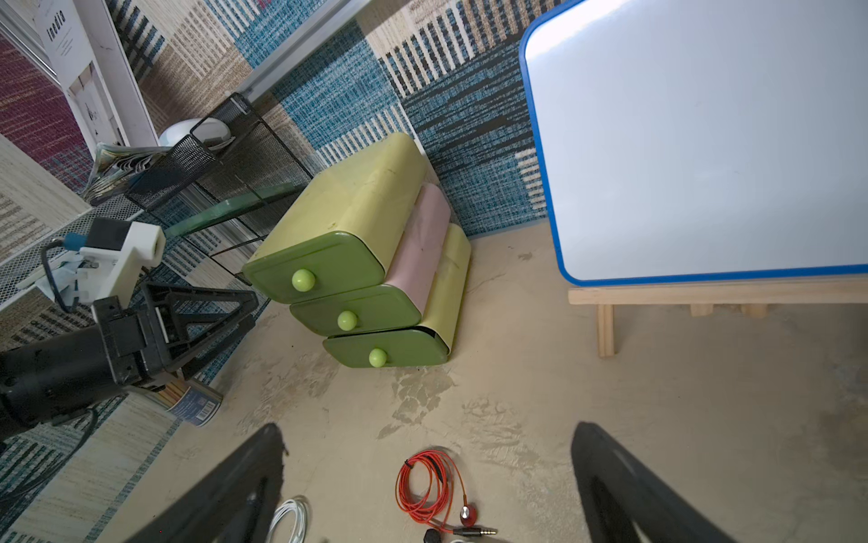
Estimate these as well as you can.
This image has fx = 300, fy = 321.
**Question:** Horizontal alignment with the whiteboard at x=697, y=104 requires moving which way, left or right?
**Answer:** right

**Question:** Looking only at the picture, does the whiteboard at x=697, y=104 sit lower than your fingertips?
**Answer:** no

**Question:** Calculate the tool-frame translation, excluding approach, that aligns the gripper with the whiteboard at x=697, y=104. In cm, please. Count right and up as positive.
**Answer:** (17.8, 8.9)

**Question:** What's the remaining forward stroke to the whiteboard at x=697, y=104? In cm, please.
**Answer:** 16.6

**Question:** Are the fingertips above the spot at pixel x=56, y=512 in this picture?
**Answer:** yes

